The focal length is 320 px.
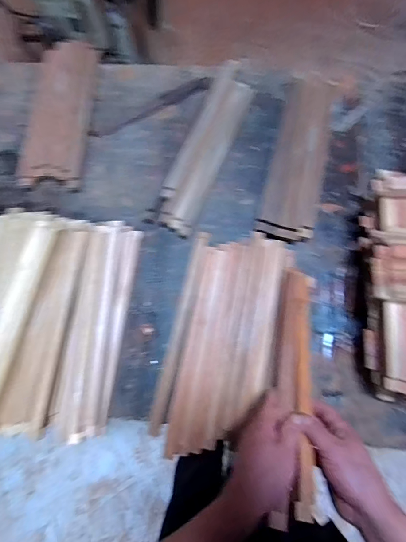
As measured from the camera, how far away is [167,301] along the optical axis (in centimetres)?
60.1

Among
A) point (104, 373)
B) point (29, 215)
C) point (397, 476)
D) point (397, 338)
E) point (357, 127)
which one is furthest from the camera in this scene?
point (397, 476)

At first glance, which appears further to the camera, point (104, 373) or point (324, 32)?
point (324, 32)

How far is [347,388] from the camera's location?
0.538 m

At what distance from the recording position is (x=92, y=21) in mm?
1149

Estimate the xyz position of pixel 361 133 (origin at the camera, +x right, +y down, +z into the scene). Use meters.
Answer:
(0.339, -0.295, 0.678)

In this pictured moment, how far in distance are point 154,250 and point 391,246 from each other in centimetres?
40.7

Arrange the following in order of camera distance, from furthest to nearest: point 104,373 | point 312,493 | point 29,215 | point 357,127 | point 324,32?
point 324,32, point 357,127, point 29,215, point 104,373, point 312,493

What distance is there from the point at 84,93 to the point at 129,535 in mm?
1385

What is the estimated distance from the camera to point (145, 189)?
0.659 meters

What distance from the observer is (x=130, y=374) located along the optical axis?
0.561 metres

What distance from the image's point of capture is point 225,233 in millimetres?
606

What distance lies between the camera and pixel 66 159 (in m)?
0.648

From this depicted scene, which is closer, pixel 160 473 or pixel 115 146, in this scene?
pixel 115 146

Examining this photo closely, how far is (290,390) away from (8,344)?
1.456 ft

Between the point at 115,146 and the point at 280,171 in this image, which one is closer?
the point at 280,171

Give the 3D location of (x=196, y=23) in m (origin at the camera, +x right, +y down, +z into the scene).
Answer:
(-0.034, -1.324, 1.692)

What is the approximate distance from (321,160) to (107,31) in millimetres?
1087

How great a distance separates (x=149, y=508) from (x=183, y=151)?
1.207 m

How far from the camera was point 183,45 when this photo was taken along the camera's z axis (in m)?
1.583

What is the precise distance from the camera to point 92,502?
3.769ft

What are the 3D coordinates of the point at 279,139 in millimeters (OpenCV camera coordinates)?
(152, -260, 627)

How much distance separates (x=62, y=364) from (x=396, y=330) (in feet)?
1.734
